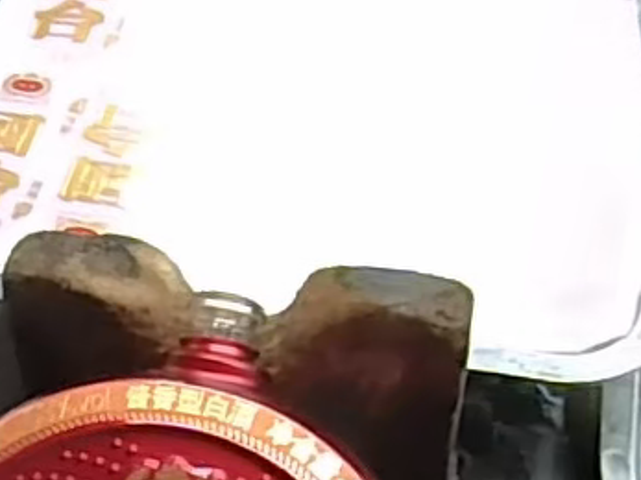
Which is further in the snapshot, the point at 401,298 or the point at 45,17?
the point at 45,17

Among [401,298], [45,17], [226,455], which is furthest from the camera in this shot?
[45,17]

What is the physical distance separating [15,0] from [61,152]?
10.8 centimetres

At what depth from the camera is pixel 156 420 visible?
24.6 cm

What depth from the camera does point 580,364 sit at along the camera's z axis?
347mm

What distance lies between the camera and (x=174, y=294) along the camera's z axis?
0.932 feet

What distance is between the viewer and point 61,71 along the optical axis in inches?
18.05

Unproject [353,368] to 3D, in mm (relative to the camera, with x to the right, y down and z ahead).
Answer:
(8, 33, 278)

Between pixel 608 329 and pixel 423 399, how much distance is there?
0.351 feet

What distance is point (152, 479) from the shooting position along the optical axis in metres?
0.240

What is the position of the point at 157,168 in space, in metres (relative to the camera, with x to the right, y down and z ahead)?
(-0.065, -0.028, 0.421)

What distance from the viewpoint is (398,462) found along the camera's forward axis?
285 millimetres

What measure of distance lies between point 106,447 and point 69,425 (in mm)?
10

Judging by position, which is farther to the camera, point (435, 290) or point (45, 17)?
point (45, 17)

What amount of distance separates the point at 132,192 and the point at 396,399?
173 mm

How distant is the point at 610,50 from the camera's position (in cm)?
44.9

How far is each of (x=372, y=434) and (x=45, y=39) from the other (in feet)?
0.892

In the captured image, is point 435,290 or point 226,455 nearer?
point 226,455

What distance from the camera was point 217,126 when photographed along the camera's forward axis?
0.438 metres

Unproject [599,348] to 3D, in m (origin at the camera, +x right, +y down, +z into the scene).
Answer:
(0.088, 0.034, 0.354)

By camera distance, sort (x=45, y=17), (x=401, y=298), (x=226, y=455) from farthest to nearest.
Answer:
1. (x=45, y=17)
2. (x=401, y=298)
3. (x=226, y=455)

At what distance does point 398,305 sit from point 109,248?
7.8cm

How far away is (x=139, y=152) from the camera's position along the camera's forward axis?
1.399 ft
